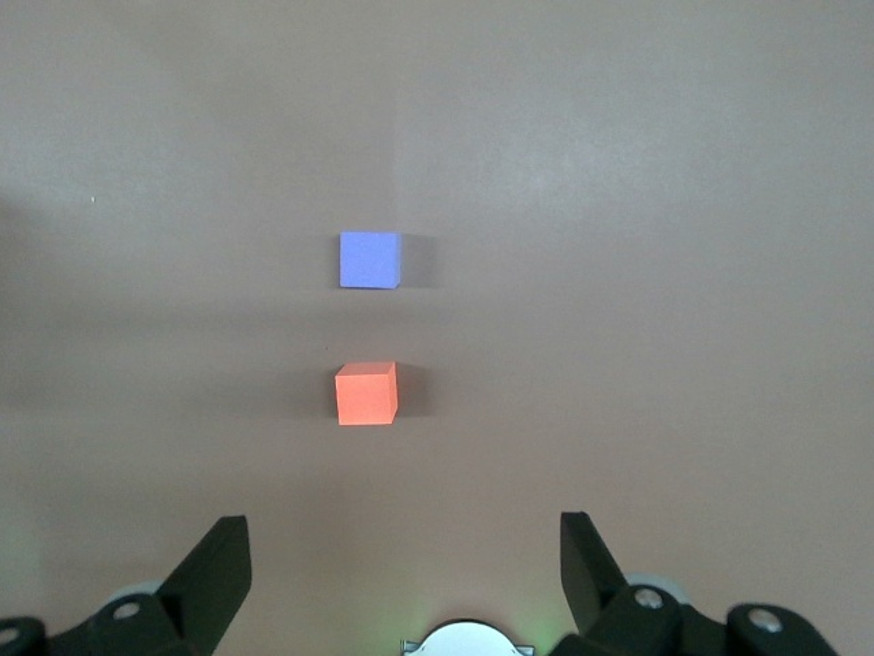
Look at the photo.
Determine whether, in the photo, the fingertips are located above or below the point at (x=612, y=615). The fingertips appear above the point at (x=612, y=615) in the photo.
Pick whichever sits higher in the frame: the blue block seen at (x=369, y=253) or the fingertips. The blue block seen at (x=369, y=253) is higher in the frame.
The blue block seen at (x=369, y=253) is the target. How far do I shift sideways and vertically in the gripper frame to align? Go 6.3cm to the left and 9.5cm up.
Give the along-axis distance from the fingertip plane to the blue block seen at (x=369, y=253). Still 42.7cm.
